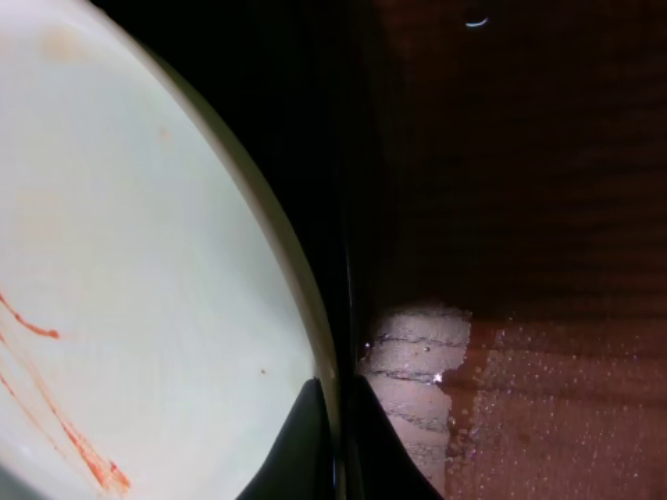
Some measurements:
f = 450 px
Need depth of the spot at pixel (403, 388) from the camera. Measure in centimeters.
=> 12
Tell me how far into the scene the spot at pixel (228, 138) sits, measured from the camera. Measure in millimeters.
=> 100
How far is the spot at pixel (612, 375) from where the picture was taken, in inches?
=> 4
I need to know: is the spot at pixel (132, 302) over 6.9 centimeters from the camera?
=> yes
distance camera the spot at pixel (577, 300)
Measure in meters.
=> 0.10
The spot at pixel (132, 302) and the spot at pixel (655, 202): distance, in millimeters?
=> 121
